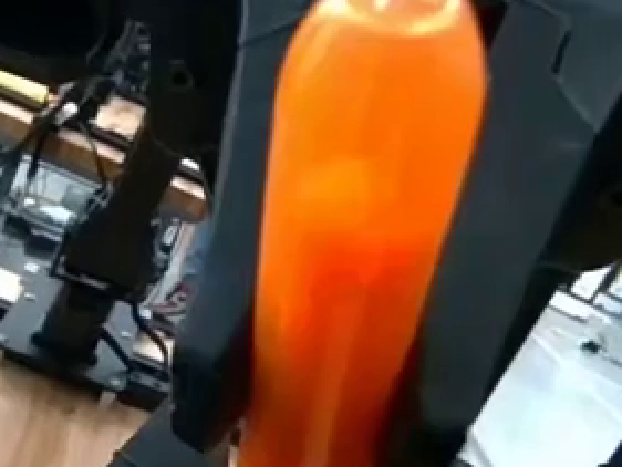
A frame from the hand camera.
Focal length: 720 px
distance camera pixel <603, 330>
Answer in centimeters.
501.5

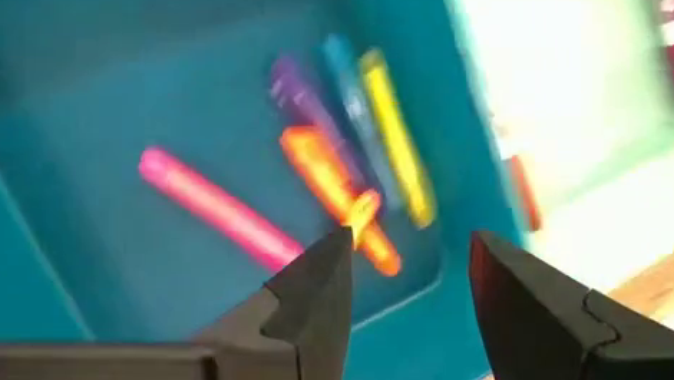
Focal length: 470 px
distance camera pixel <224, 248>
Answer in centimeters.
21.9

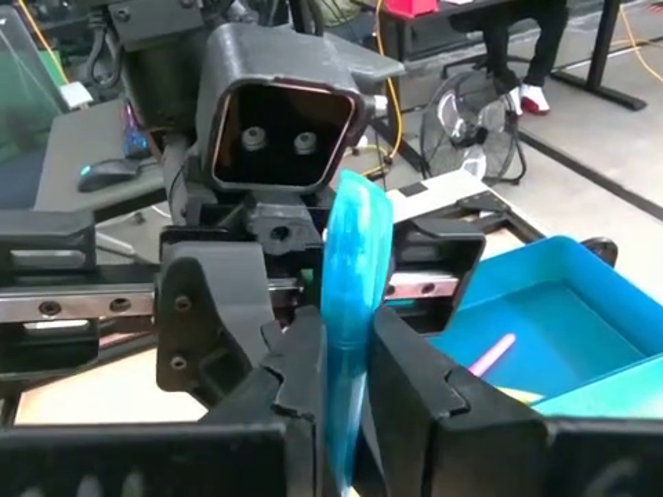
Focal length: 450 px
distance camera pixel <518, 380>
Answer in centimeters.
49.5

